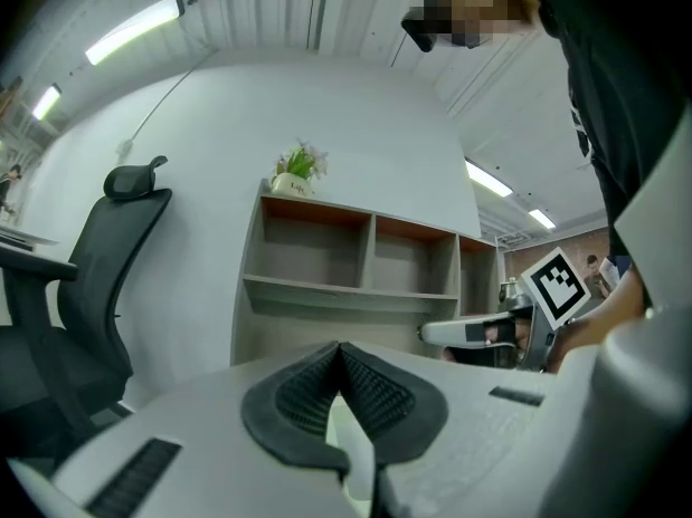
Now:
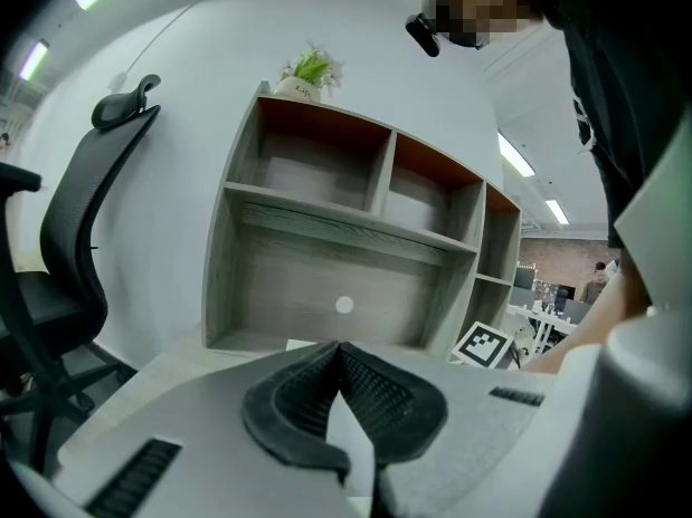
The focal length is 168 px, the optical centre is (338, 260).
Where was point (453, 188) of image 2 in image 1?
[431, 241]
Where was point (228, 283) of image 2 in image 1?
[247, 349]
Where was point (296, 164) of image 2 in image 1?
[296, 245]
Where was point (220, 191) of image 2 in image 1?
[240, 282]
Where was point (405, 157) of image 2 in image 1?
[385, 227]
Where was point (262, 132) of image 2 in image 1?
[266, 220]
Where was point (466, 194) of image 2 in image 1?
[443, 247]
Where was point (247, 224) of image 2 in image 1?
[260, 299]
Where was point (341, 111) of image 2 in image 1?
[329, 204]
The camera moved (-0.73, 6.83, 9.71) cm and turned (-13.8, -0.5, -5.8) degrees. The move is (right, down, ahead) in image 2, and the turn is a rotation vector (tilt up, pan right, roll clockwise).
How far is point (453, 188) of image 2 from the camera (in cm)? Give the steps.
Match in image 1: (431, 241)
Lens distortion: too large to triangulate
Estimated depth ≈ 47.6 cm
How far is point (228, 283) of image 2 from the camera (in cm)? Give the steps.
Match in image 1: (247, 349)
Lens distortion: too large to triangulate
Estimated depth ≈ 37.0 cm
